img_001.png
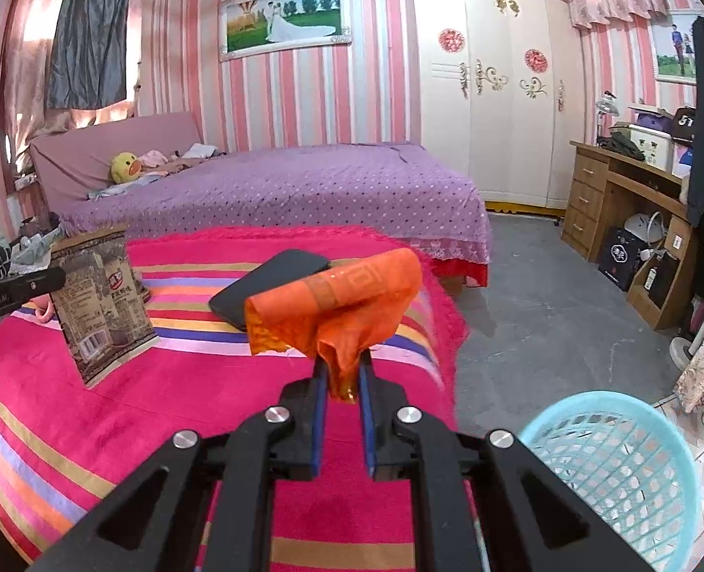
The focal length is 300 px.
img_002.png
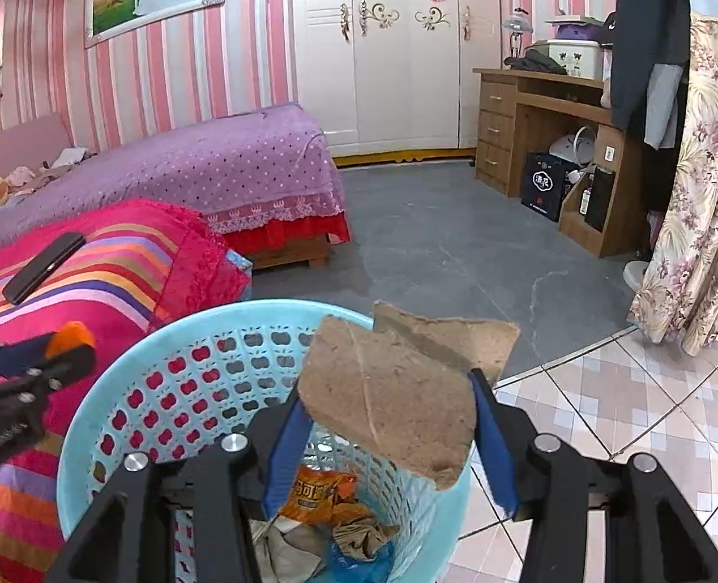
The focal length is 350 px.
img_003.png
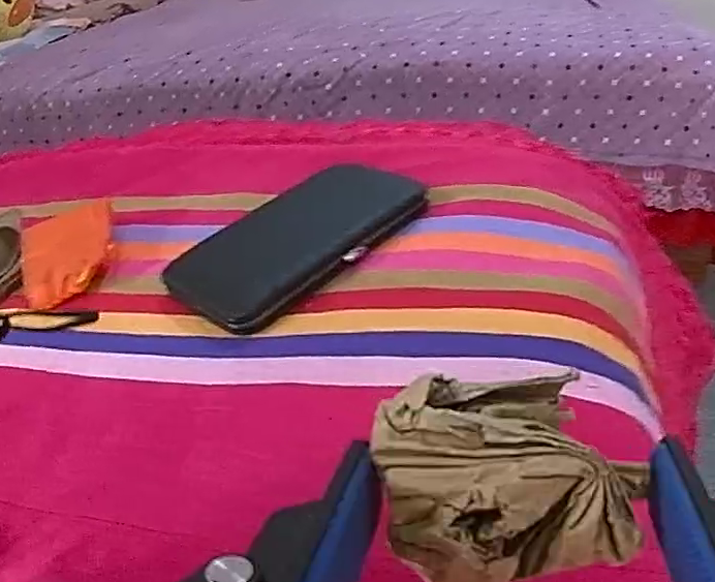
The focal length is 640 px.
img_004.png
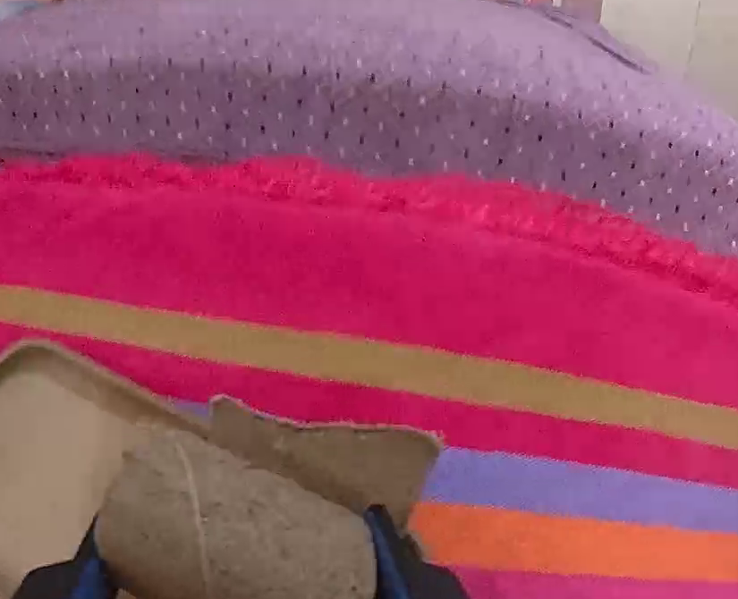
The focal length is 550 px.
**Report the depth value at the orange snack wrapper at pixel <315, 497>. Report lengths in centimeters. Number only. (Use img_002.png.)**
29.6

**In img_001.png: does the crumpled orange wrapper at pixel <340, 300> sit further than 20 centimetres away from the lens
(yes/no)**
no

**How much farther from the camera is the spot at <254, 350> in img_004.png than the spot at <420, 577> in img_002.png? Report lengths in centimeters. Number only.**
7.4

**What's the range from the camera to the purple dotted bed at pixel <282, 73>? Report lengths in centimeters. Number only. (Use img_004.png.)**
73.8

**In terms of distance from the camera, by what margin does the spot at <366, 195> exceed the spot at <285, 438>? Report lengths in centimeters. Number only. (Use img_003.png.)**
13.2

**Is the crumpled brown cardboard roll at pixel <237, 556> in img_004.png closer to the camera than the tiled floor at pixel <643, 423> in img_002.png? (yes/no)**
yes

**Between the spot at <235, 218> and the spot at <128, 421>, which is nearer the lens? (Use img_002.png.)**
spot at <128, 421>

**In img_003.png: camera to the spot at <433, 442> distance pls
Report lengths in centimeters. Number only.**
12.0

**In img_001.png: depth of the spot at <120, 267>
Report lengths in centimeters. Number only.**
21.9

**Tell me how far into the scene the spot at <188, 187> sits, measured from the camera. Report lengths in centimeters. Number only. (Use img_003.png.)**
44.3

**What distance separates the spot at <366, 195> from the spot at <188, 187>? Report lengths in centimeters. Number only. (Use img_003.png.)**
14.5

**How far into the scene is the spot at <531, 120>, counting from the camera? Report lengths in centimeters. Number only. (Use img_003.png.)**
95.6

